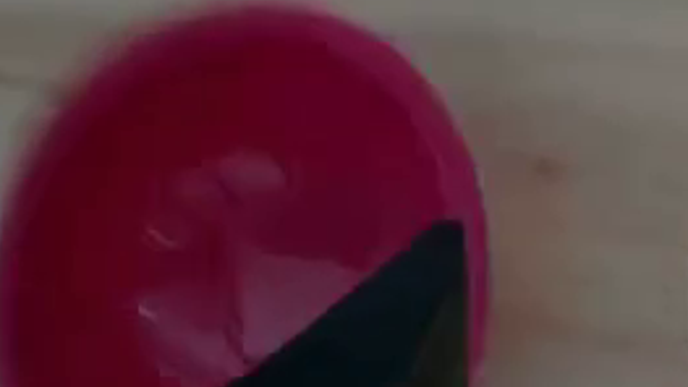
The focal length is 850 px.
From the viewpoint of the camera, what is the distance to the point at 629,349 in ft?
0.628

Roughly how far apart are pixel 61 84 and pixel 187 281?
0.083 m

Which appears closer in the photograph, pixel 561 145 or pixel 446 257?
pixel 446 257

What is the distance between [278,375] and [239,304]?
15.6 cm

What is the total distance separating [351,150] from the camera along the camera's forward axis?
199 mm

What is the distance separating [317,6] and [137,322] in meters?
0.093

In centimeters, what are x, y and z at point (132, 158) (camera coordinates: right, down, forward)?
(-4.8, -0.9, 21.0)

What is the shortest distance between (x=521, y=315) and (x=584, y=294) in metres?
0.016

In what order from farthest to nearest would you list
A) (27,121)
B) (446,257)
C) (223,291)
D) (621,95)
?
(27,121) → (223,291) → (621,95) → (446,257)

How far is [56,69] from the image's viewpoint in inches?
10.66

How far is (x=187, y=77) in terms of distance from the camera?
20.0 centimetres

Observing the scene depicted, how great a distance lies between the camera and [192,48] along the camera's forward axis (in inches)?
7.60

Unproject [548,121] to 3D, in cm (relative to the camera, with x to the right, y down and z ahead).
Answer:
(5.0, -1.8, 20.6)

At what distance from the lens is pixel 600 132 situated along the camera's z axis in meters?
0.200

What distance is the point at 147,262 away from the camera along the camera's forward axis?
22.0 cm

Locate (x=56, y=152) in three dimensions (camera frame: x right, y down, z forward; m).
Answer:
(-0.063, -0.010, 0.204)

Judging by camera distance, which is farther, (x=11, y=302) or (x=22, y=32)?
(x=22, y=32)

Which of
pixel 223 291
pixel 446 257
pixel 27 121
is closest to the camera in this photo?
pixel 446 257

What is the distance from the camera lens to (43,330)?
205 millimetres

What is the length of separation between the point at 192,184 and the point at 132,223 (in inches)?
0.64

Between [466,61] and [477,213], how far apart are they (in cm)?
6.7

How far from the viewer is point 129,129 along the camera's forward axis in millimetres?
206

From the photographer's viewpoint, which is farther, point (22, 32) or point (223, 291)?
point (22, 32)
